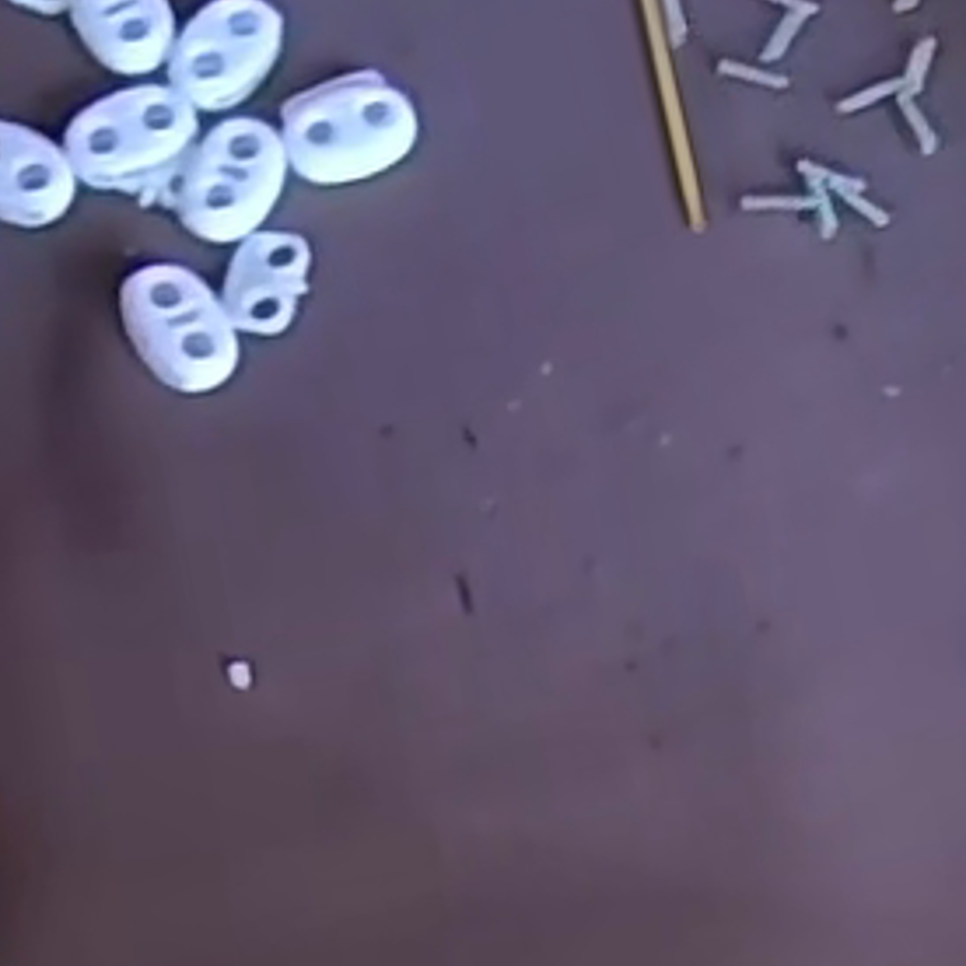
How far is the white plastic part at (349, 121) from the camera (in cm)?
33.7
